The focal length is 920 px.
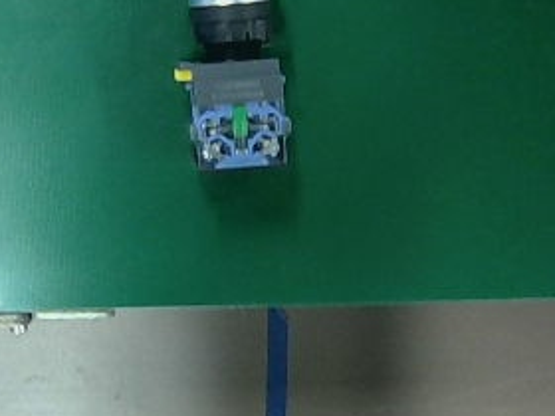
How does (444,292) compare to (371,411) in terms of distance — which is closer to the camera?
(444,292)

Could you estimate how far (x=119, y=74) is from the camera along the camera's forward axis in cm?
35.7

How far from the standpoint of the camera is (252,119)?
342mm

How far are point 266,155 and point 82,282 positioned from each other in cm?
9.0

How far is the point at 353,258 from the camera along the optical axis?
0.37 meters

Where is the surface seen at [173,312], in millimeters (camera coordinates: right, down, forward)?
(-50, 50, 436)

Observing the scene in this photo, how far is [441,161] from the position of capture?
1.232ft

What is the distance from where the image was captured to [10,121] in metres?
0.35

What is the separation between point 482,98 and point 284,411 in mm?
177

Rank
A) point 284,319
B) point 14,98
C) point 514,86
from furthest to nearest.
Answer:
1. point 284,319
2. point 514,86
3. point 14,98

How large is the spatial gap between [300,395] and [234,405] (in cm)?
3.2

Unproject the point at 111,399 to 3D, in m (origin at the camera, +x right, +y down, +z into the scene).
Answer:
(-0.080, 0.093, 0.436)

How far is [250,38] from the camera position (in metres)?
0.36

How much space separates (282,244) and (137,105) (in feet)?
0.26

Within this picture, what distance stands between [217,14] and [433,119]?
0.10 m

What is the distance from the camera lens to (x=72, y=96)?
35.6 cm

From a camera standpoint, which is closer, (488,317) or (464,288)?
(464,288)

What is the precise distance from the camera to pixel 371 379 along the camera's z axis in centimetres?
45.1

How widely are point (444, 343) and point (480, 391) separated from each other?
3.1cm

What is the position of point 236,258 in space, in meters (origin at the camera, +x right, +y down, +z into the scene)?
(-0.016, 0.020, 0.367)

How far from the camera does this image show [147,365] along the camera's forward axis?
437 mm

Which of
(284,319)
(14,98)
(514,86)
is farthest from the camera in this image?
(284,319)

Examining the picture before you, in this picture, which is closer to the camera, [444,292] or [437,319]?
[444,292]
